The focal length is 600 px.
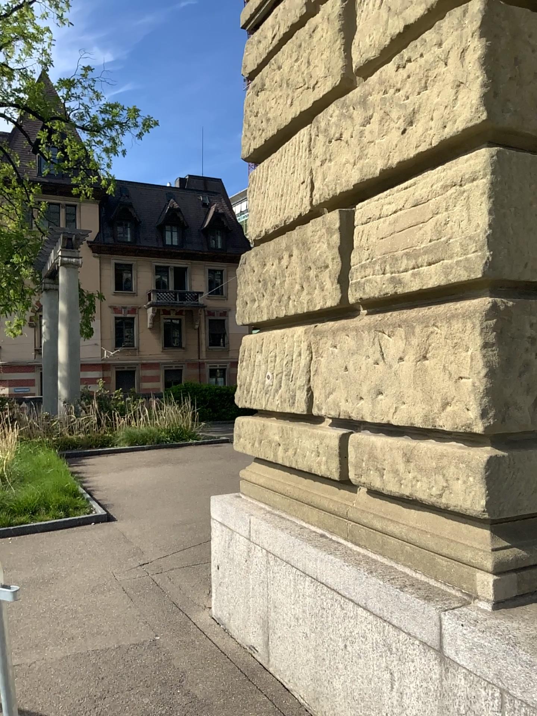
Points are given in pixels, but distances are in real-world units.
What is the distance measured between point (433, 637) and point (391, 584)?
11.9 inches

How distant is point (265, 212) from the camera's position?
11.2 ft

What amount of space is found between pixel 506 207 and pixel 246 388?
1.92 meters

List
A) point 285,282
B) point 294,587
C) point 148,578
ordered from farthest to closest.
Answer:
point 148,578, point 285,282, point 294,587

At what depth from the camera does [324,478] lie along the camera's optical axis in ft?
9.25

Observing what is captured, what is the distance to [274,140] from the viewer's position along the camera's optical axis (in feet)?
11.3

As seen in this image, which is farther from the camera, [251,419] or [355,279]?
[251,419]

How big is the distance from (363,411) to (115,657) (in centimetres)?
199

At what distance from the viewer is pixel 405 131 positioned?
228 centimetres

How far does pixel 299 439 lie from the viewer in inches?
117

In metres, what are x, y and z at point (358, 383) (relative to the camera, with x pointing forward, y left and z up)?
(2.52, -0.38, -0.14)

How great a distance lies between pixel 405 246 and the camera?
90.9 inches

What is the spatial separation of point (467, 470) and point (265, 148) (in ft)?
7.68

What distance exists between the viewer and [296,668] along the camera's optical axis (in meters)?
2.71

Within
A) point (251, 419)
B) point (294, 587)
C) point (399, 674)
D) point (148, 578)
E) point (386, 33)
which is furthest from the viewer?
point (148, 578)

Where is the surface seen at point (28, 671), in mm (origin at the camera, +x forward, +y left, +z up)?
(3070, 1230, -1649)

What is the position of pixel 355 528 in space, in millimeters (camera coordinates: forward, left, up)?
(2568, -377, -767)

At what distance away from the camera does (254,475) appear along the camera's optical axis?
344cm

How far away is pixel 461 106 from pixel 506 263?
575 millimetres

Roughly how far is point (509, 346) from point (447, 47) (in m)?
1.09

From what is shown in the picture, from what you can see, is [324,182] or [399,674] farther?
[324,182]

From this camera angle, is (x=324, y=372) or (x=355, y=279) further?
(x=324, y=372)

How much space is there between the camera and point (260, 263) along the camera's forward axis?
340 centimetres
